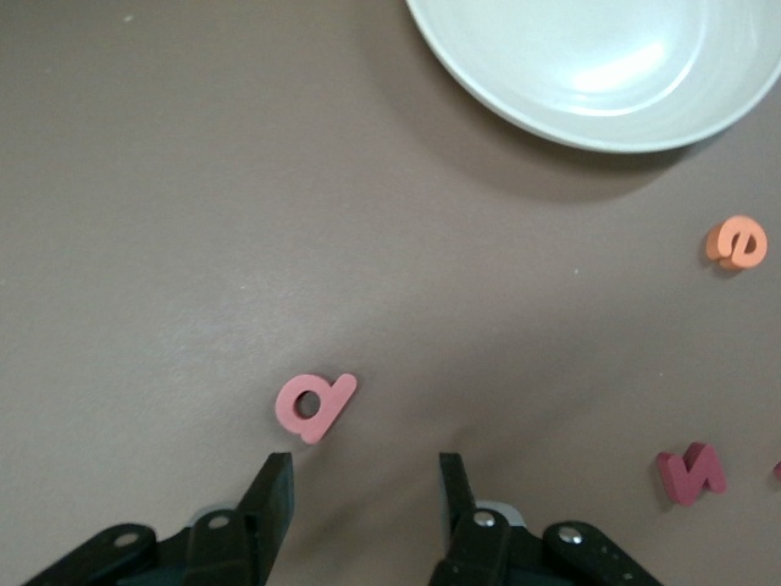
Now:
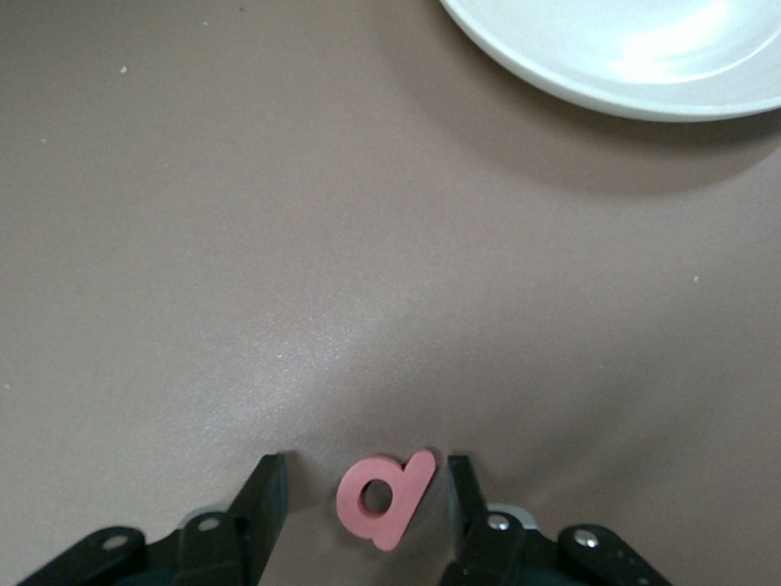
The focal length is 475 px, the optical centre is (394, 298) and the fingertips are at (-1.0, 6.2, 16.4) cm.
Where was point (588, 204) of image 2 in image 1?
[506, 201]
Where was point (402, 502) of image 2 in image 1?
[327, 409]
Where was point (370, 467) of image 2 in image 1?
[305, 381]
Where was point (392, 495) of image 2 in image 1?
[320, 403]
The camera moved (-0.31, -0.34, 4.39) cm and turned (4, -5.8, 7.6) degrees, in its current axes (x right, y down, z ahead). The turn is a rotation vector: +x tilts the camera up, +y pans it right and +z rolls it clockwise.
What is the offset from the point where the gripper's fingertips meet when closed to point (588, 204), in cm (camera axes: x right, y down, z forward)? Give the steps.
In image 1: (506, 201)
Lens distortion: small
With the camera's turn undone = (506, 201) rotated by (-4, 5.8, -7.6) degrees = (544, 216)
Disparity in x = 544 - 588 = -44 px
Pixels from centre = 544 - 394 = 150 px
Depth = (focal length * move right - pixels from centre * move ahead) / disparity = (475 * (-0.31) - 150 * 4.39) / (-44) = (-147.25 - 658.5) / (-44) = -805.75 / (-44) = 18.3 cm
Right of the camera = (x - centre x) * depth / focal length = (588 - 394) * 18.3 / 475 = 7.5 cm
Down from the camera = (y - centre y) * depth / focal length = (204 - 298) * 18.3 / 475 = -3.6 cm
Offset = (right, down, depth) - fingertips = (7.5, -3.6, 18.3) - (-1.0, 6.2, 16.4) = (8.5, -9.8, 1.9) cm
Between the fingers? no
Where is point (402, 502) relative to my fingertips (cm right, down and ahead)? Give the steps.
In image 1: (327, 409)
Lens distortion: small
With the camera's turn undone = (327, 409) rotated by (-4, 5.8, -7.6) degrees = (392, 448)
Disparity in y = 448 - 502 = -54 px
Pixels from centre = 448 - 298 = 150 px
Depth = (focal length * move down - pixels from centre * move ahead) / disparity = (475 * (-0.34) - 150 * 4.39) / (-54) = (-161.5 - 658.5) / (-54) = -820 / (-54) = 15.2 cm
Right of the camera = (x - centre x) * depth / focal length = (402 - 394) * 15.2 / 475 = 0.3 cm
Down from the camera = (y - centre y) * depth / focal length = (502 - 298) * 15.2 / 475 = 6.5 cm
Offset = (right, down, depth) - fingertips = (0.3, 6.5, 15.2) - (-1.0, 6.2, 16.4) = (1.3, 0.3, -1.2) cm
Between the fingers? yes
